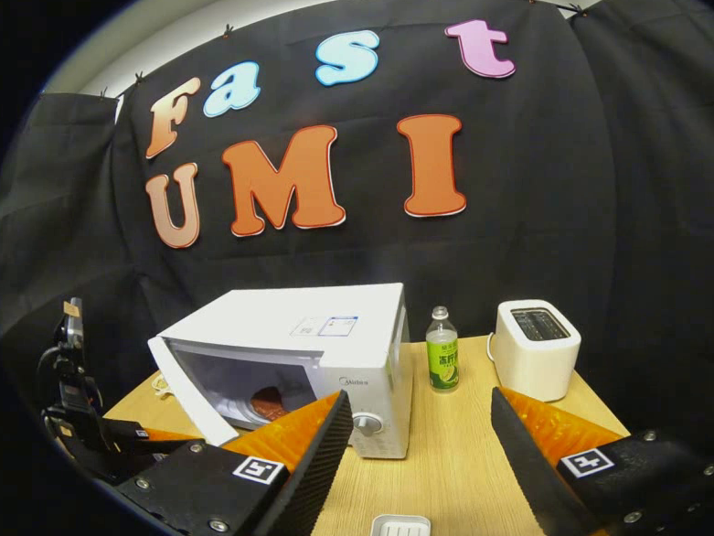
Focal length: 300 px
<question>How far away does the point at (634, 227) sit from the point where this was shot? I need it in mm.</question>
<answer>512 mm</answer>
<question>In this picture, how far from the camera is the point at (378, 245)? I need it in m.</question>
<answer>0.730 m</answer>
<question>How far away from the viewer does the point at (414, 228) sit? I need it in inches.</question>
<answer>27.7 in</answer>
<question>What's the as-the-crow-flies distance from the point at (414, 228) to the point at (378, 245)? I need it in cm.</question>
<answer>10.2 cm</answer>
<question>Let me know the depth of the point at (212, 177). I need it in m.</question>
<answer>0.741 m</answer>
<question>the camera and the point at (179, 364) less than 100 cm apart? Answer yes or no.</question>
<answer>yes</answer>
